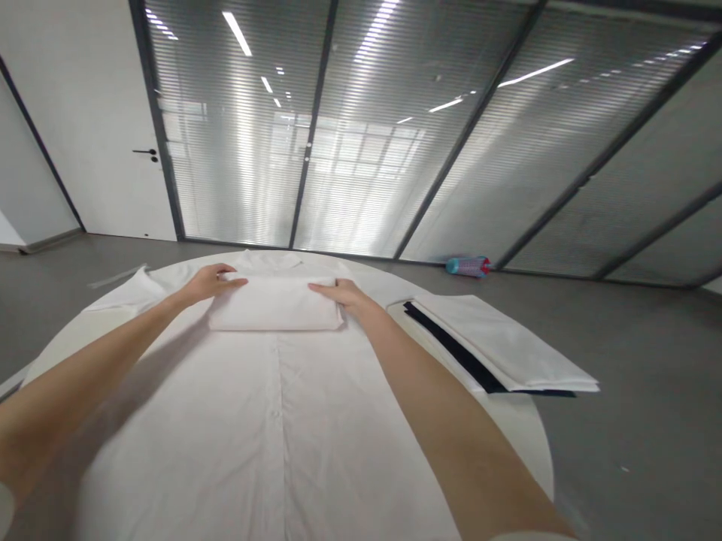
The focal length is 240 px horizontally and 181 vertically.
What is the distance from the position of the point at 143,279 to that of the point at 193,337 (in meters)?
0.28

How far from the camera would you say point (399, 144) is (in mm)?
6544

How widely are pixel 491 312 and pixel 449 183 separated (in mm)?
2461

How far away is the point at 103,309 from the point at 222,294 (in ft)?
0.81

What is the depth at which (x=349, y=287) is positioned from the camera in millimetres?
456

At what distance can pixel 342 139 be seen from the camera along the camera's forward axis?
6976 millimetres

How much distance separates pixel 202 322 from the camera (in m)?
0.38

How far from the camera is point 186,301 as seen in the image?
1.051ft

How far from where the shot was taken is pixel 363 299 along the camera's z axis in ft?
1.37

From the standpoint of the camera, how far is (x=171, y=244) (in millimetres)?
1911

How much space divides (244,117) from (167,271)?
3570mm

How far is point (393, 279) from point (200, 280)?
1.650 feet

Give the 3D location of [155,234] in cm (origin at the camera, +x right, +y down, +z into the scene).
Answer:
(-193.4, -46.5, 184.3)

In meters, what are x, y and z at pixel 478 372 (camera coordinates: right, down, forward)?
(0.171, 0.209, 0.435)

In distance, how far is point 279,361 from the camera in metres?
0.37

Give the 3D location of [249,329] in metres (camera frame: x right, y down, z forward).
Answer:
(-0.202, 0.147, 0.403)

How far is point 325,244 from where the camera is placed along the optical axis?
3.44m

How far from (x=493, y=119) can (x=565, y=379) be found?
10.954 ft
